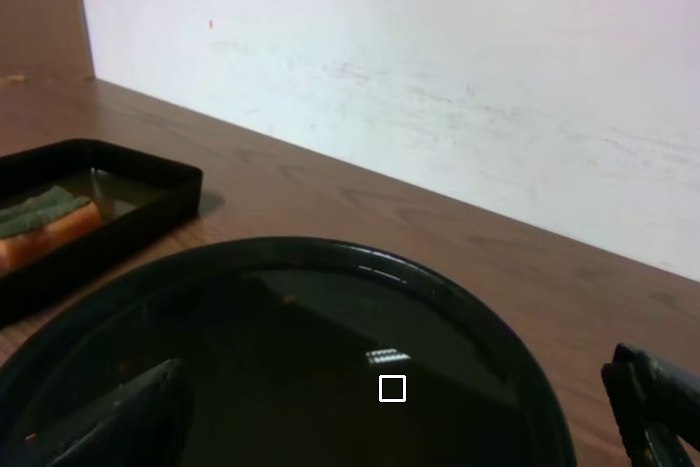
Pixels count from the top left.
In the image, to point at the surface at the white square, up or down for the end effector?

down

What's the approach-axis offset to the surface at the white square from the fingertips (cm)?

around 16.3 centimetres

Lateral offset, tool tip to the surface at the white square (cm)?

right 0.2 centimetres

